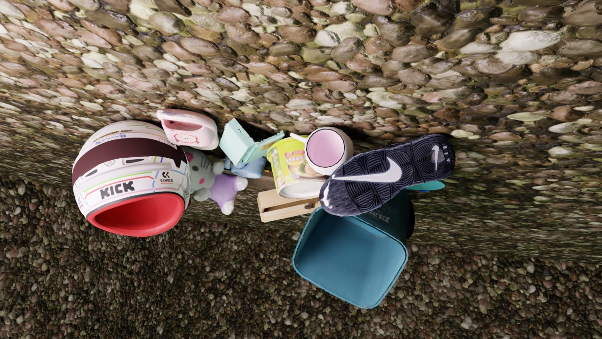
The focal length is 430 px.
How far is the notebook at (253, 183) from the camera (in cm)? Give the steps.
Edge pixels: (224, 172), (272, 173)
True size across the line of sight ≈ 14.3 cm
Size in pixels = √((272 - 224)² + (173 - 172)²) = 48 px
Depth = focal length × true size / size in pixels = 430 × 14.3 / 48 = 128.1 cm
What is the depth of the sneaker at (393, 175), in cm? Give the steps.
Edge pixels: (319, 198), (453, 148)
True size across the line of sight ≈ 26.6 cm
Size in pixels = √((453 - 319)² + (198 - 148)²) = 143 px
Depth = focal length × true size / size in pixels = 430 × 26.6 / 143 = 80.0 cm
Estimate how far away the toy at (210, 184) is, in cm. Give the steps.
Edge pixels: (182, 148), (247, 181)
True size across the line of sight ≈ 19.6 cm
Size in pixels = √((247 - 182)² + (181 - 148)²) = 73 px
Depth = focal length × true size / size in pixels = 430 × 19.6 / 73 = 115.5 cm
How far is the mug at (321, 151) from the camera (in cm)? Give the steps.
Edge pixels: (290, 136), (349, 137)
True size across the line of sight ≈ 10.9 cm
Size in pixels = √((349 - 290)² + (137 - 136)²) = 59 px
Depth = focal length × true size / size in pixels = 430 × 10.9 / 59 = 79.4 cm
